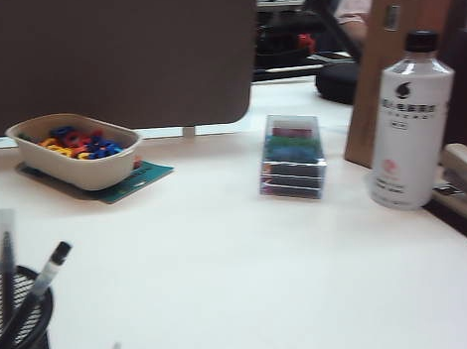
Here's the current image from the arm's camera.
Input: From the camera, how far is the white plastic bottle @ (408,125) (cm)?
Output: Looks like 47.2 cm.
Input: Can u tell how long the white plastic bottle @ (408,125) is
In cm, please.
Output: Approximately 19.0 cm.
